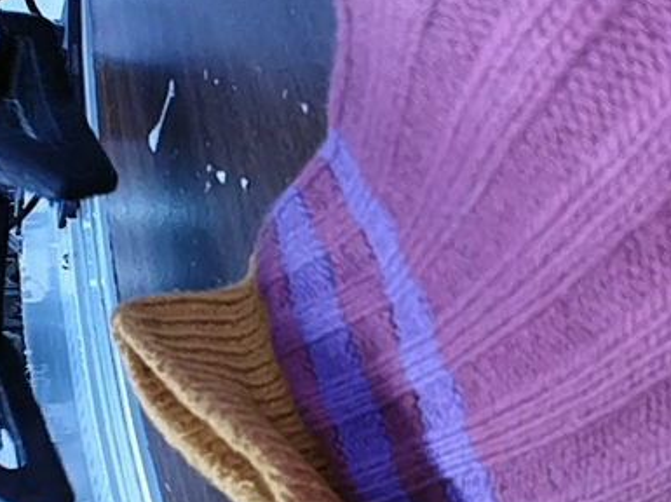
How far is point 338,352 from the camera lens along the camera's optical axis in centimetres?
9.4

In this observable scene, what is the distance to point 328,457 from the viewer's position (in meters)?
0.093

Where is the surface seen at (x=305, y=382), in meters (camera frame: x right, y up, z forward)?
(-0.005, -0.022, 0.099)

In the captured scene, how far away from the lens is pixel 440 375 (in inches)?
3.06

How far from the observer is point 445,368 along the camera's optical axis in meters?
0.077

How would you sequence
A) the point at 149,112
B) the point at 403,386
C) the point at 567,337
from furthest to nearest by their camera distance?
the point at 149,112, the point at 403,386, the point at 567,337

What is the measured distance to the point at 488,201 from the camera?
0.070m

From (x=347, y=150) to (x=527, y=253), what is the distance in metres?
0.040

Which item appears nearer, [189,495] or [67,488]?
[67,488]

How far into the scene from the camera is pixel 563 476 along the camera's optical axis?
0.204ft

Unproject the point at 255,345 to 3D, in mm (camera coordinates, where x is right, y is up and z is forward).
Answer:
(-14, -17, 105)

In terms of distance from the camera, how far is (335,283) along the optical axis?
0.096 metres

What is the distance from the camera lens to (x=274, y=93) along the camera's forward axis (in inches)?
5.29

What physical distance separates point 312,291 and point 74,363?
31.9 cm

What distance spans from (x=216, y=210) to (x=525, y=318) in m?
0.111

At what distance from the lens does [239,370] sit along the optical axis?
0.102m

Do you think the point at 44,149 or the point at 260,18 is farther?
the point at 260,18

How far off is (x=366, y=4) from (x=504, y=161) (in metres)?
0.035

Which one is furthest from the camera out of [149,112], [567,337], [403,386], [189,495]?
[149,112]

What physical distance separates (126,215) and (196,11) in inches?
3.99

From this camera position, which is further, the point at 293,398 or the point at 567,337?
the point at 293,398

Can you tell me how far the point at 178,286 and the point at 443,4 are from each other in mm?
141

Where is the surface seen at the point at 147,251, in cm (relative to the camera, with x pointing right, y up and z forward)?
(-7.1, 0.0, 21.8)
